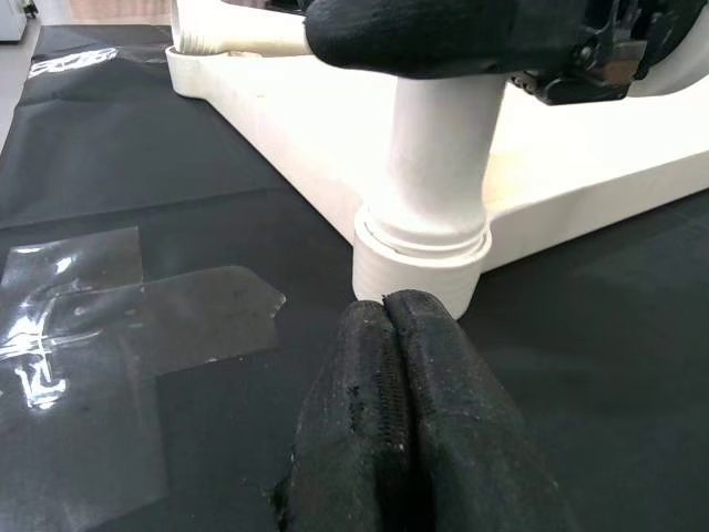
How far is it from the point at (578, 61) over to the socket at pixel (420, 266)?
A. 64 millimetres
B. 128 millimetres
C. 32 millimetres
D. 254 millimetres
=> A
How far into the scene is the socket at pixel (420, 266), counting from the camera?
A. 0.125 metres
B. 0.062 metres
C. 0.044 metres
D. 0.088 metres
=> A
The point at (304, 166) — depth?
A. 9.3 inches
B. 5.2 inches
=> A
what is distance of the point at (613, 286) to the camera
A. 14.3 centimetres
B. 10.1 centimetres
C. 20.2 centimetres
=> C
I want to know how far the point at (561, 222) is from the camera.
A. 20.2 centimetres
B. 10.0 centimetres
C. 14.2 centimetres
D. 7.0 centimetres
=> A
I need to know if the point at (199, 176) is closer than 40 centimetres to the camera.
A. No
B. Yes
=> B
